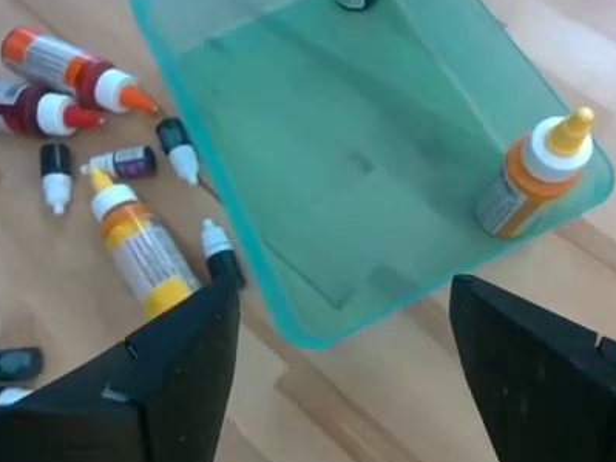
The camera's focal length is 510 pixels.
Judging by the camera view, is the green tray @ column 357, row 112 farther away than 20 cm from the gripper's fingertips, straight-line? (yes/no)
yes
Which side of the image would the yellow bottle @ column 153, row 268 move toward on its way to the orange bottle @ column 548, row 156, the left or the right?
right
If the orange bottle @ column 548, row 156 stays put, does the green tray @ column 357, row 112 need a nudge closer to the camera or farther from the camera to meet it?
closer
